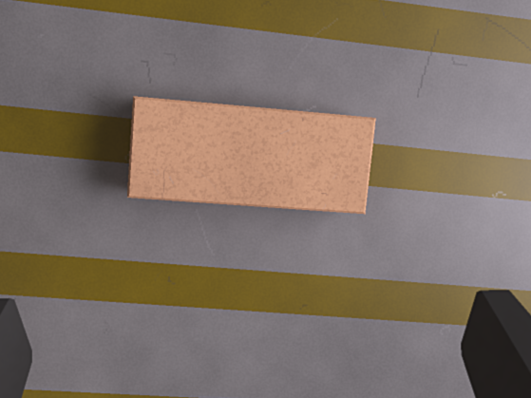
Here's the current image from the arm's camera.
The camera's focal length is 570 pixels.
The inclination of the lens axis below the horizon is 79°.
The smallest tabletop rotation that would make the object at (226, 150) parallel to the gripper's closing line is 6°.
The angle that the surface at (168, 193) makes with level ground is 1°.
